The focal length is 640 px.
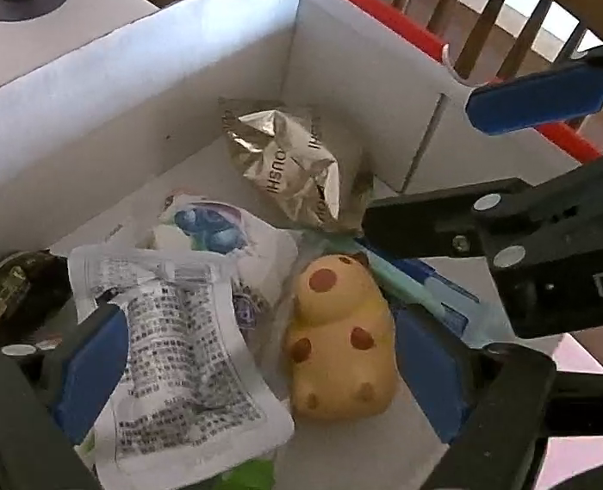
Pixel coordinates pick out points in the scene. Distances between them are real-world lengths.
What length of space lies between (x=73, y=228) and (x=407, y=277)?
6.71 inches

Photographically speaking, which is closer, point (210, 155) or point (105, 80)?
point (105, 80)

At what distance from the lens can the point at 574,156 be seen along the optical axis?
0.281 m

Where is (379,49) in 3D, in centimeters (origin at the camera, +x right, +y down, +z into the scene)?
(4.1, -10.0, 32.2)

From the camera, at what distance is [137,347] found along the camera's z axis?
8.94 inches

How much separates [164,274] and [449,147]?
16.4 cm

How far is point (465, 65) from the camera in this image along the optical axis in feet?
2.547

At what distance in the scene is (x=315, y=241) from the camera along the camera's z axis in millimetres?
308

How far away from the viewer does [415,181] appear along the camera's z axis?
0.362 meters

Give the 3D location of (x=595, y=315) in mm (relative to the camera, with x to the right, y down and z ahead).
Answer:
(60, 16, 121)

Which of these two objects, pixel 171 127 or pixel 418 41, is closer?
pixel 418 41

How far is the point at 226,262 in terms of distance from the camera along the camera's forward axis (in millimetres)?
277

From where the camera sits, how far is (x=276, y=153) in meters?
0.318

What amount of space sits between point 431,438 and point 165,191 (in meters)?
0.190

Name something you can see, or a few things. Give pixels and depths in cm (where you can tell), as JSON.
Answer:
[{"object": "yellow spotted toy", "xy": [343, 339], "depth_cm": 26.6}, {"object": "printed clear packet", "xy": [182, 374]}, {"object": "dark pouch", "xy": [5, 292], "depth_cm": 25.2}, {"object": "white cardboard box", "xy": [130, 98], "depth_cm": 29.1}, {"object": "silver snack bag", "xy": [295, 163], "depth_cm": 31.7}]

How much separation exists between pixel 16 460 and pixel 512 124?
203mm

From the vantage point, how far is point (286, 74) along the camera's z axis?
0.386 m
